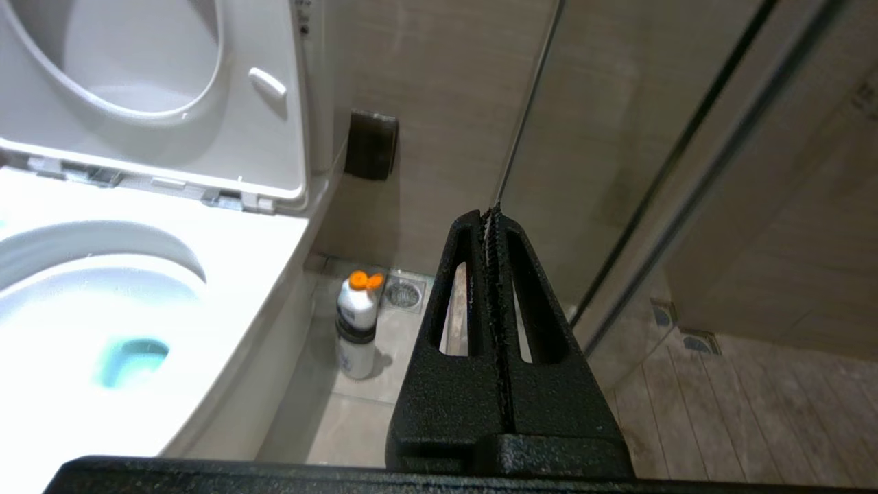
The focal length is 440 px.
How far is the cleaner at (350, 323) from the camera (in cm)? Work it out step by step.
Physical span ~ 7.1 cm
Edge pixels: (336, 322), (375, 326)
Span in pixels = sqrt((375 - 336)**2 + (326 - 322)**2) = 39 px
Depth = focal length * physical span / span in pixels = 440 * 7.1 / 39 = 80.1 cm
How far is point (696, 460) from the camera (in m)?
0.877
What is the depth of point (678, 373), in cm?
103.5
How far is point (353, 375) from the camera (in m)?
0.888
